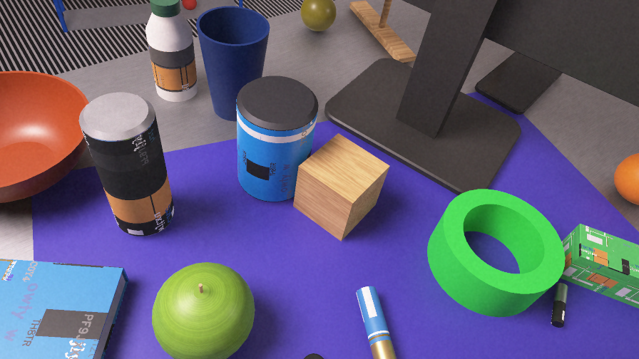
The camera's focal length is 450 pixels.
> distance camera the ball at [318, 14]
Maybe 64.6 cm.
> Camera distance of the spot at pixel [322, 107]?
Approximately 57.3 cm.
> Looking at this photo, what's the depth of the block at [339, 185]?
Depth: 40.8 cm.
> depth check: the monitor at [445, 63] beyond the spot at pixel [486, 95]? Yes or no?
no
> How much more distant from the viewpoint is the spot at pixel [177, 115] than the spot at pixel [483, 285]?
Estimated 14.9 cm.
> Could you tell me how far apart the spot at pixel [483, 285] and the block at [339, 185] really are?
Roughly 15.1 cm in a straight line.
